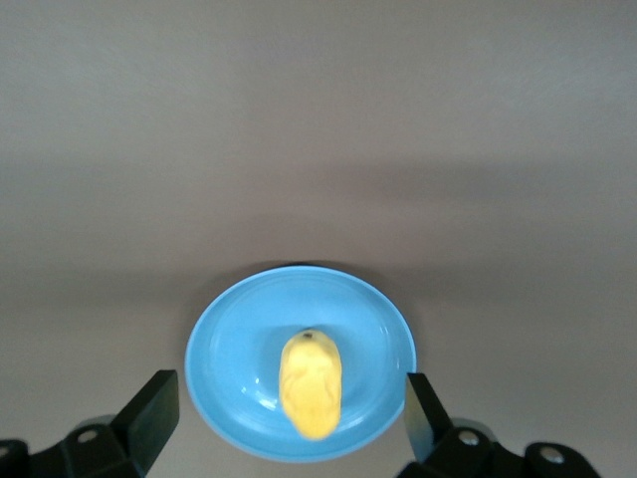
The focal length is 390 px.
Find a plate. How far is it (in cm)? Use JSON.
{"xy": [240, 336], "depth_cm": 34.1}
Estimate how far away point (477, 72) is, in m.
0.286
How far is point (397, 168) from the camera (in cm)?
30.5
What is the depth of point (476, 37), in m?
0.279
